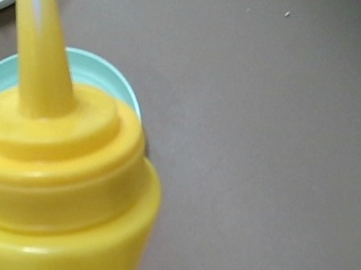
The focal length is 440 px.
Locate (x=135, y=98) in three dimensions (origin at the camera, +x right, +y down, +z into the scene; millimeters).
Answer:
(-43, -34, 416)

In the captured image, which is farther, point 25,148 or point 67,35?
point 67,35

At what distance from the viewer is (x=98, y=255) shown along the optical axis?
0.076 metres

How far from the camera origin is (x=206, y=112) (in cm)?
40.2

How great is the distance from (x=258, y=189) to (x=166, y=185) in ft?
0.244

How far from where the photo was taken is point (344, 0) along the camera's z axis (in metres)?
0.441

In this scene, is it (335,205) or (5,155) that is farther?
(335,205)

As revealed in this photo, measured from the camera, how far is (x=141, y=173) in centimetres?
8.2

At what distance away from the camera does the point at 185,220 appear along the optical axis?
0.358m

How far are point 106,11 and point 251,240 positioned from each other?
0.914ft

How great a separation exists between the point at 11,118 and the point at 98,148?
0.017 metres

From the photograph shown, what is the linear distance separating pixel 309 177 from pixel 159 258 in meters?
0.134

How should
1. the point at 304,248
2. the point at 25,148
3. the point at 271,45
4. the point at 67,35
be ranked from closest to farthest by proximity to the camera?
the point at 25,148
the point at 304,248
the point at 271,45
the point at 67,35

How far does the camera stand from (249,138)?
38.6 cm

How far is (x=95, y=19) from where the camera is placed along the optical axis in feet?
1.526

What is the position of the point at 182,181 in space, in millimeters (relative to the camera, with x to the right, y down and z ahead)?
(1, 40, 374)

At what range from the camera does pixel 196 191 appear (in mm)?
369

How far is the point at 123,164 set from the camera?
0.077m

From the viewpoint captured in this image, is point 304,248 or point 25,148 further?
point 304,248

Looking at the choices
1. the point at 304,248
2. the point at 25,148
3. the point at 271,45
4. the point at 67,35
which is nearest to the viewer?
the point at 25,148

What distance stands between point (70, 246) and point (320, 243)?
11.82 inches

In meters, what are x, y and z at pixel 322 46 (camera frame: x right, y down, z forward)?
(0.123, -0.078, 0.421)

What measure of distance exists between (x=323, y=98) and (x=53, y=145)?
1.156ft
